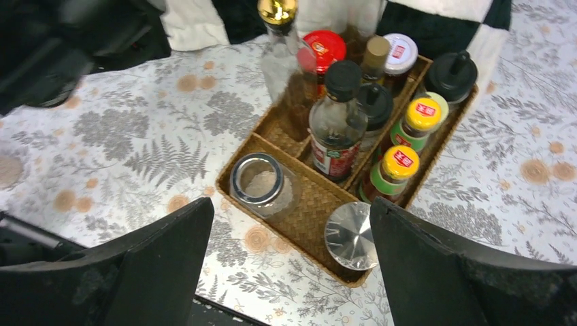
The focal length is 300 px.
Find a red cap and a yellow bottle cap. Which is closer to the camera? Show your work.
Red cap: at (327, 44), depth ~ 39.2 cm
Yellow bottle cap: at (399, 163), depth ~ 28.0 cm
Comparison: 28.0 < 39.2
Answer: yellow bottle cap
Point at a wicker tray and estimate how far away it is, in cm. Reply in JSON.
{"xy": [299, 229], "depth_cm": 45.9}
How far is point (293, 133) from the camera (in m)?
0.481
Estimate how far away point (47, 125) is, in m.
0.568
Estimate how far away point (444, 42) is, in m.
0.436
